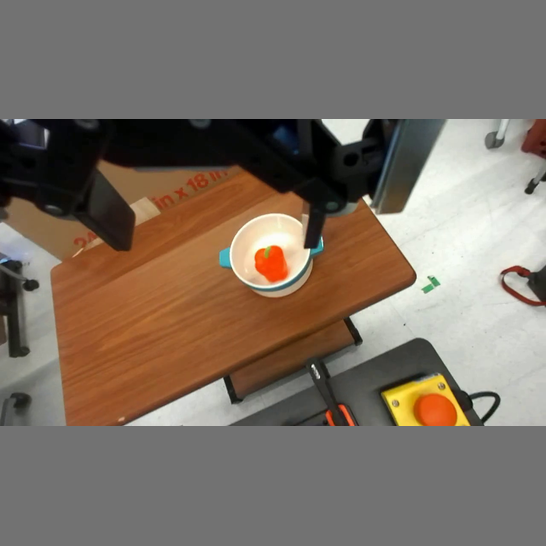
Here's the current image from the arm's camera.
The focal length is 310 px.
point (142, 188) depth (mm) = 607
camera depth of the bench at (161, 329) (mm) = 540
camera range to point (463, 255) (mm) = 1205
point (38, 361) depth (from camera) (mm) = 1484
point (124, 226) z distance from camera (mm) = 152
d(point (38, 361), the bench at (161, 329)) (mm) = 1358
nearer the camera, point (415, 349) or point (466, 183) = point (415, 349)
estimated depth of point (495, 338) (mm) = 1066
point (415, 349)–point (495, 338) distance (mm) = 842
